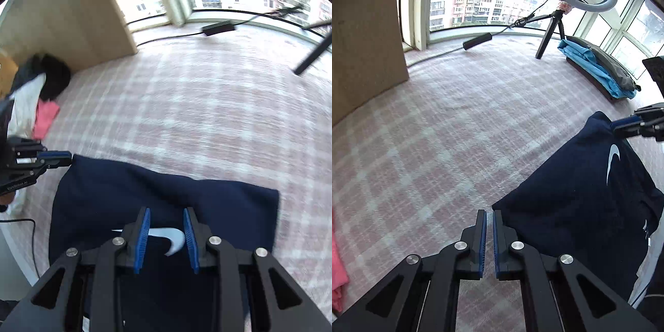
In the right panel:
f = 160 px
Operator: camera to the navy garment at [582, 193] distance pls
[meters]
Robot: about 0.157 m
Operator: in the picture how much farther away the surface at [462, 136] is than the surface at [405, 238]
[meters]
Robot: about 0.058 m
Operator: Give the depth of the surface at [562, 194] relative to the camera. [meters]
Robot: about 0.151 m
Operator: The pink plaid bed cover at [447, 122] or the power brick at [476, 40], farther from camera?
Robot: the power brick
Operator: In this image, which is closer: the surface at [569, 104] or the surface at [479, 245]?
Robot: the surface at [479, 245]
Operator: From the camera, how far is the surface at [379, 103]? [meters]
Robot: about 0.169 m
